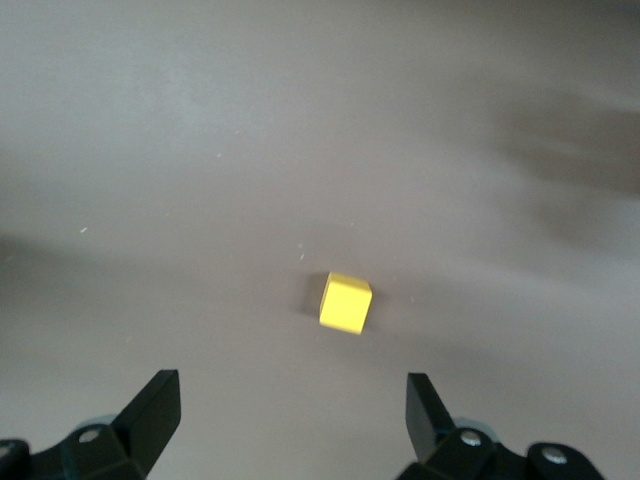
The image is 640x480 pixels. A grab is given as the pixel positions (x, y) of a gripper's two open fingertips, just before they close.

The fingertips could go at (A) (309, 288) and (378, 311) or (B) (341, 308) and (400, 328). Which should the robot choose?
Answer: A

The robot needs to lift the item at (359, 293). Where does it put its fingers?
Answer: [[315, 291], [372, 306]]

